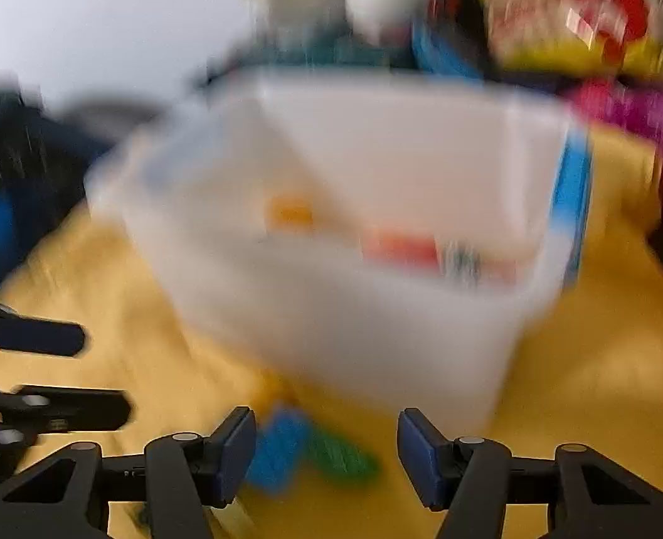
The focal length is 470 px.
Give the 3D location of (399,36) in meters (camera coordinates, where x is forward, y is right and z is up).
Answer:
(0.561, 0.088, 0.310)

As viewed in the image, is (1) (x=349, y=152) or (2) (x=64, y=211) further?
(2) (x=64, y=211)

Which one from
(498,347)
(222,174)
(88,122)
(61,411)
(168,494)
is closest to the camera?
(168,494)

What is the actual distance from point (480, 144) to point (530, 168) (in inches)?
1.49

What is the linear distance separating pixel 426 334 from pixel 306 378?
0.124 metres

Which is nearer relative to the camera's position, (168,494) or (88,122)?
(168,494)

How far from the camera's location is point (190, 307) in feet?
1.059

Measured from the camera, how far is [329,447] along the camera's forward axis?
250 millimetres

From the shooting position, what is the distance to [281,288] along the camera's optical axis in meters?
0.233

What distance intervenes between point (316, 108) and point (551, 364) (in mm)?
256

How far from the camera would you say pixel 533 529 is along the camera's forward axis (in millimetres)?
206

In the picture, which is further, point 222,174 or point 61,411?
point 222,174

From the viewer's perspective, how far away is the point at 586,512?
59 mm

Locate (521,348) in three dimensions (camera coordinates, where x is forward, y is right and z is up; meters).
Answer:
(0.297, 0.129, -0.052)

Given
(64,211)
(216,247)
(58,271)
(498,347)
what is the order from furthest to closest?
(64,211)
(58,271)
(216,247)
(498,347)

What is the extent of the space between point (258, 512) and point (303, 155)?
0.279 metres

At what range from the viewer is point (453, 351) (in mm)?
200

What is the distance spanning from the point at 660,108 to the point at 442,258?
0.962 feet

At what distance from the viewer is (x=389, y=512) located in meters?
0.233

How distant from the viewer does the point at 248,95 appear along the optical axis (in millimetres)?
366

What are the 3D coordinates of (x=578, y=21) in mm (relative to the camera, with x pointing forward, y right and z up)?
(377, 246, 256)

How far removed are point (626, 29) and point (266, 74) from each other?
0.433 meters

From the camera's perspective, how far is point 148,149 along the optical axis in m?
0.304
